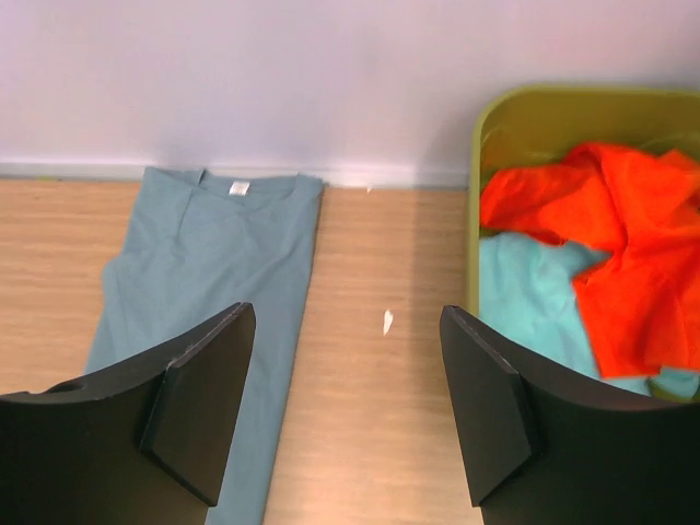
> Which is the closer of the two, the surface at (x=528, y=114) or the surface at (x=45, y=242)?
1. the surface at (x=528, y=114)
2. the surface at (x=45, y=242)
1. the surface at (x=528, y=114)
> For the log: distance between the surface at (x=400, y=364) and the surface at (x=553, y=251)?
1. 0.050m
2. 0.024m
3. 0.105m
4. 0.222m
4. 0.222m
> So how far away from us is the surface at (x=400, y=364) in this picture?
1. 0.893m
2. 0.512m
2. 0.512m
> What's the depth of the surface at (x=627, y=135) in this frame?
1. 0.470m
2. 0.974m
1. 0.470m
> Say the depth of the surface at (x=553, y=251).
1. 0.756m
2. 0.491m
2. 0.491m
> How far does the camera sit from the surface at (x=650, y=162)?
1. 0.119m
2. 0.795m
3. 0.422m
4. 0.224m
3. 0.422m
